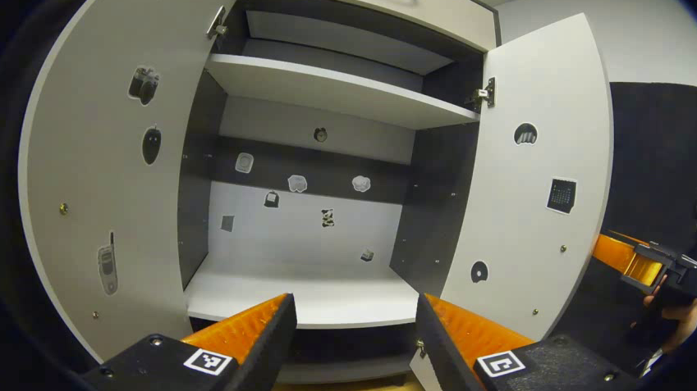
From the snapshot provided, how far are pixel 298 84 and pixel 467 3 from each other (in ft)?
1.268

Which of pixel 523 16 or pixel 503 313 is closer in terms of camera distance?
pixel 503 313

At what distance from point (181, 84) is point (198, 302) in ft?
1.214

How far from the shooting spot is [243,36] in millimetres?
421

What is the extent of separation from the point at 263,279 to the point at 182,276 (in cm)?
18.8

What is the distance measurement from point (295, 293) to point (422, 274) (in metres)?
0.261

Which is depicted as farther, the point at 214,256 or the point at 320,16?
the point at 214,256

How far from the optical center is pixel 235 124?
54.1 cm

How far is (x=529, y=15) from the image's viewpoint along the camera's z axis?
108.2 centimetres

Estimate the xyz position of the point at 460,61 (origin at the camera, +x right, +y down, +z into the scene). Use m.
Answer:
(0.243, -0.331, 0.468)

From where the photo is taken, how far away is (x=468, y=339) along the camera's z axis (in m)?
0.088

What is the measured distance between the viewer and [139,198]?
18.6 centimetres

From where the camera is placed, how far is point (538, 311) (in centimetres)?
23.0

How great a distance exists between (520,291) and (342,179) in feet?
1.519

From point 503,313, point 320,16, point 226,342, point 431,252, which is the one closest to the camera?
point 226,342

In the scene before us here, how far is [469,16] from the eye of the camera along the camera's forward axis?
0.346 meters

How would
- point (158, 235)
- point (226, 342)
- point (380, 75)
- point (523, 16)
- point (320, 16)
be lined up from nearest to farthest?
1. point (226, 342)
2. point (158, 235)
3. point (320, 16)
4. point (380, 75)
5. point (523, 16)

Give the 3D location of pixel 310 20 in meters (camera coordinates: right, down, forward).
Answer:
(-0.076, -0.372, 0.386)

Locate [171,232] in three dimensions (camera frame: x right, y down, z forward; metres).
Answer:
(-0.225, 0.056, 0.277)

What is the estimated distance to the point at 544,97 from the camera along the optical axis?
0.267 meters

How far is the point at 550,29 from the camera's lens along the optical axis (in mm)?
226

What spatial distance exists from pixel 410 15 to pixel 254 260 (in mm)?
658

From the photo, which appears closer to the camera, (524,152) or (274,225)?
(524,152)
